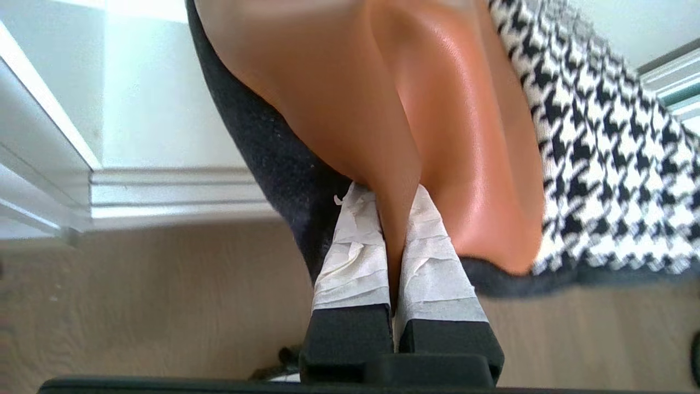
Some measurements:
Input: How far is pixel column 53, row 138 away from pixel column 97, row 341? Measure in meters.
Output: ~0.448 meters
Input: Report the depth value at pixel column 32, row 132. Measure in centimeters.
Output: I'd estimate 40.8 centimeters.
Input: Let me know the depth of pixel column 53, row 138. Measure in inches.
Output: About 17.9 inches from the camera.
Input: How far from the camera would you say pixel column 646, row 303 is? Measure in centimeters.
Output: Roughly 145.6 centimeters.
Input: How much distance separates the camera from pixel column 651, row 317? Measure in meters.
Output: Pixel column 651, row 317 sits about 1.466 meters away.
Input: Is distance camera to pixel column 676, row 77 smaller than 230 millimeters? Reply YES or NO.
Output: NO
